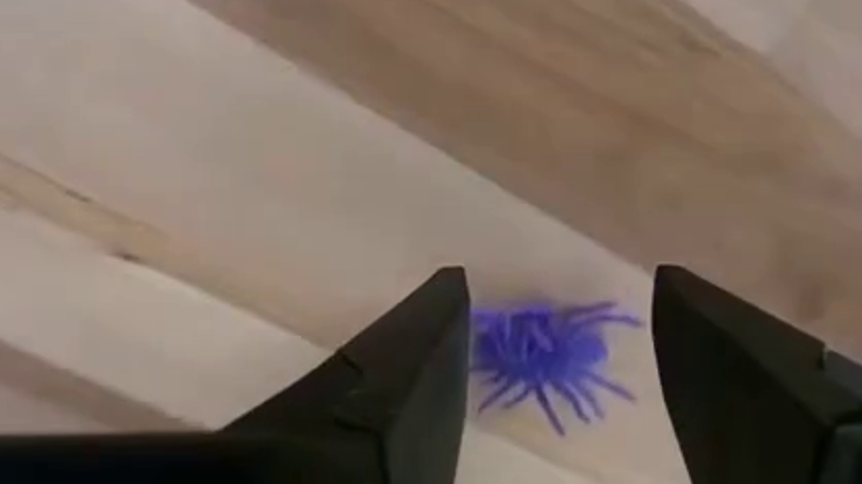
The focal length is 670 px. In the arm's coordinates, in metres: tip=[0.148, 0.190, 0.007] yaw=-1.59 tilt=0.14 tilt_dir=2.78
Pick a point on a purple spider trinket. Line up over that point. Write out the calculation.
Purple spider trinket: pixel (545, 355)
Spot straight below the gripper: (569, 243)
Offset right in the picture ≈ -0.004 m
Offset up in the picture ≈ -0.025 m
Picture right, in the arm's axes = (cos(yaw), sin(yaw)) = (cos(-1.59), sin(-1.59)) = (-0.019, -1.000)
Picture up, in the arm's axes = (-sin(yaw), cos(yaw)) = (1.000, -0.019)
Move = offset right * picture right + offset up * picture up = -0.004 * (-0.019, -1.000) + (-0.025) * (1.000, -0.019) = (-0.025, 0.004) m
New position = tip + move = (0.148, 0.190) + (-0.025, 0.004) = (0.123, 0.194) m
Distance to move = sqrt((-0.025)^2 + 0.004^2) = 0.025 m
Lined up already (within 0.02 m)? 0.025 >= 0.02, so no
